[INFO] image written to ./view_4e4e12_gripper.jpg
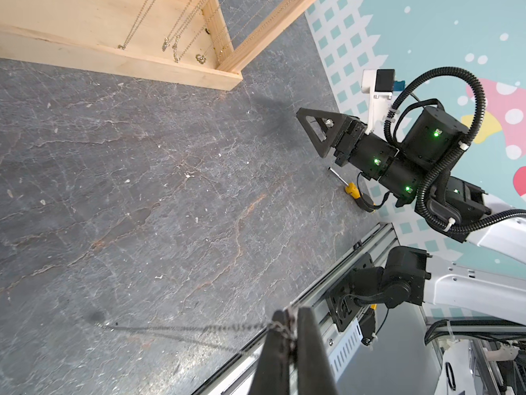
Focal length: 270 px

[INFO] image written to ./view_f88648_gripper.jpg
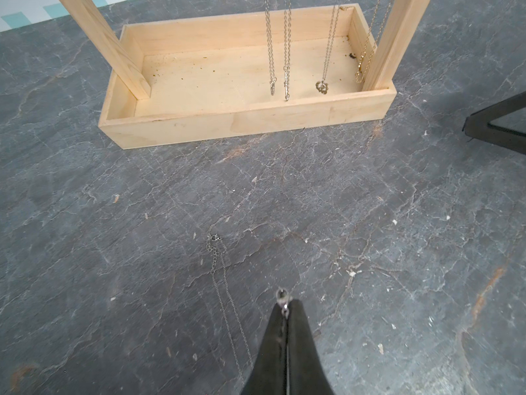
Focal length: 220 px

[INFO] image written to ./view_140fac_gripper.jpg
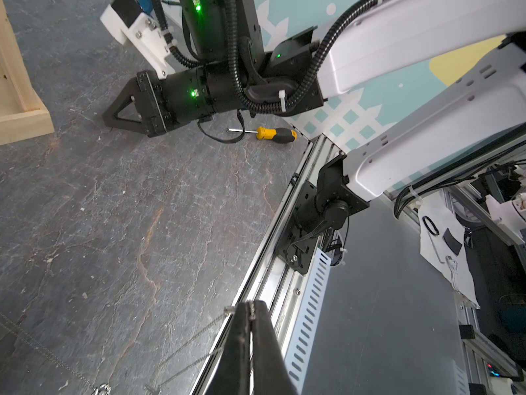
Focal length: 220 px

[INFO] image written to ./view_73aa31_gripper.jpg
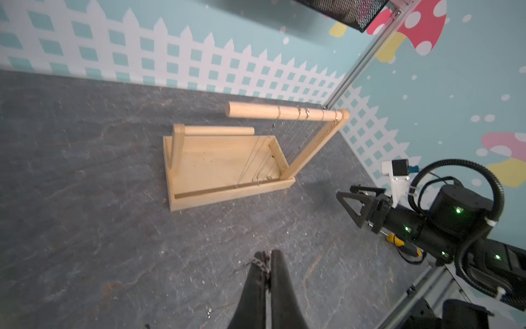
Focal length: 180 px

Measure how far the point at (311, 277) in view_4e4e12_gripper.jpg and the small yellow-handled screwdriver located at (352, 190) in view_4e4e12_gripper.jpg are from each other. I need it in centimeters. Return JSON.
{"estimate_cm": 25.0}
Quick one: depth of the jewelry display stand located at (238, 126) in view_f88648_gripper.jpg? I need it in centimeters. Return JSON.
{"estimate_cm": 24.0}
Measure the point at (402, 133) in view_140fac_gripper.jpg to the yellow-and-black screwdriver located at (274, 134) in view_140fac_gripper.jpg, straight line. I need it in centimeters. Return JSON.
{"estimate_cm": 28.0}
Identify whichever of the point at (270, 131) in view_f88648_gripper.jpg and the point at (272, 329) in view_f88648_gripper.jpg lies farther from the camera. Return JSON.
{"estimate": "point at (270, 131) in view_f88648_gripper.jpg"}
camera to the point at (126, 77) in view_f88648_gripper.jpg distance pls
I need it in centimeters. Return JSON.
{"estimate_cm": 25.8}
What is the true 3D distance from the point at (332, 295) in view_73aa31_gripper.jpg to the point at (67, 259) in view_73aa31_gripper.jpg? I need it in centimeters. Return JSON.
{"estimate_cm": 47.7}
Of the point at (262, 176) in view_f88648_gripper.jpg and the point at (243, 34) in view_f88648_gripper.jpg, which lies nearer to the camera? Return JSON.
{"estimate": "point at (262, 176) in view_f88648_gripper.jpg"}
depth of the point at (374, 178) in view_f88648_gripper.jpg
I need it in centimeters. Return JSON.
{"estimate_cm": 22.1}
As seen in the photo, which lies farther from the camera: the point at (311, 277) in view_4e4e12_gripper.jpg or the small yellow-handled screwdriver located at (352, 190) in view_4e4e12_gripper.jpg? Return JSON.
{"estimate": "small yellow-handled screwdriver located at (352, 190) in view_4e4e12_gripper.jpg"}
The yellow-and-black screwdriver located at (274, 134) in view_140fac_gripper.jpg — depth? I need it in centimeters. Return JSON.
{"estimate_cm": 51.3}
